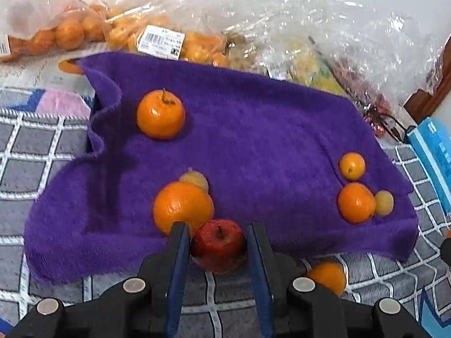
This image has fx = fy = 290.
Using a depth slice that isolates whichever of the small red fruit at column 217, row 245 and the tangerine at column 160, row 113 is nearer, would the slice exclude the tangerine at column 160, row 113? yes
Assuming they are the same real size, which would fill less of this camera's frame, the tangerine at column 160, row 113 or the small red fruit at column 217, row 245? the tangerine
